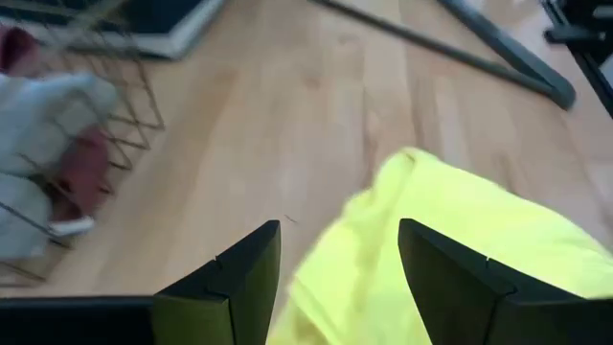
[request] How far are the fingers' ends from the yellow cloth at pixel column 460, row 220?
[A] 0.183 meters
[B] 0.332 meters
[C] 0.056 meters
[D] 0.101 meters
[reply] D
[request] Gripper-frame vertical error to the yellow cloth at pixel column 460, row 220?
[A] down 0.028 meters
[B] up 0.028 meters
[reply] A
